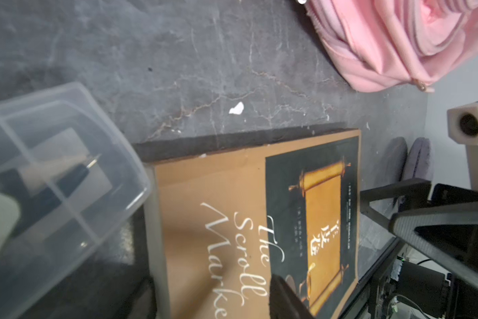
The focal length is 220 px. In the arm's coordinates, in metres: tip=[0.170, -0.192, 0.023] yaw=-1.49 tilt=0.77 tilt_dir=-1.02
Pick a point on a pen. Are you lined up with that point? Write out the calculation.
Pen: pixel (75, 169)
Where the gripper would land if lowered vertically: (208, 284)
Error right in the picture ≈ -0.044 m
Error up in the picture ≈ 0.052 m
Picture right, in the arm's axes = (cos(yaw), sin(yaw)) = (cos(-1.49), sin(-1.49)) = (0.081, -0.997)
Picture up, in the arm's axes = (-sin(yaw), cos(yaw)) = (0.997, 0.081)
Move = error right × picture right + error up × picture up = -0.044 × (0.081, -0.997) + 0.052 × (0.997, 0.081) = (0.048, 0.048) m
Goal = tip + move = (0.170, -0.192) + (0.048, 0.048) = (0.218, -0.144) m
Distance to move = √(0.048² + 0.048²) = 0.068 m
Lined up (within 0.02 m)? 0.068 ≥ 0.02, so no
